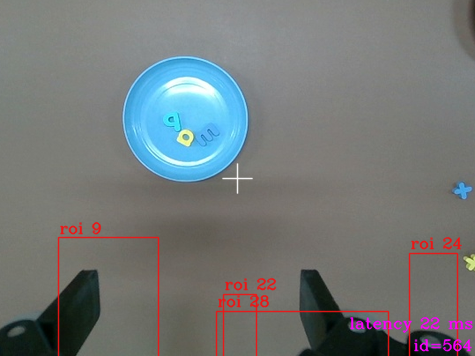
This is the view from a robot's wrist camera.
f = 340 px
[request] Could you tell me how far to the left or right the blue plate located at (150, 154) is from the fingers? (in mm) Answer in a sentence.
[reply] The left/right displacement of the blue plate located at (150, 154) relative to the tool tip is 107 mm left.
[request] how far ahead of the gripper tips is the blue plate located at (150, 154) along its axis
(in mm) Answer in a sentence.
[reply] Counting only the direction the gripper points, the blue plate located at (150, 154) is ahead of the jaw tips by 395 mm.
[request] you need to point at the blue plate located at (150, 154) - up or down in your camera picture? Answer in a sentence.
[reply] To face the blue plate located at (150, 154) head-on, the arm should shift in its camera frame up.
